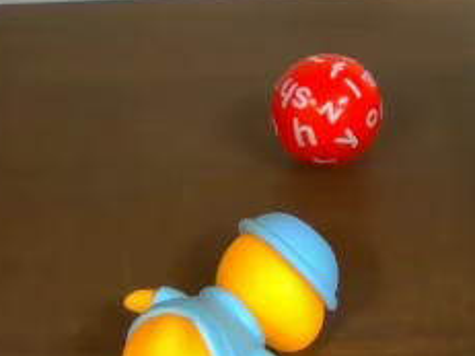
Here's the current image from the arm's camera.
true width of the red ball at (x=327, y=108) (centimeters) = 6.2
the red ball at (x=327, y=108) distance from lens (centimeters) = 37.1
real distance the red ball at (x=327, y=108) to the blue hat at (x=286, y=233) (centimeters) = 10.0
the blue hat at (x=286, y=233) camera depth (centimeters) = 28.9
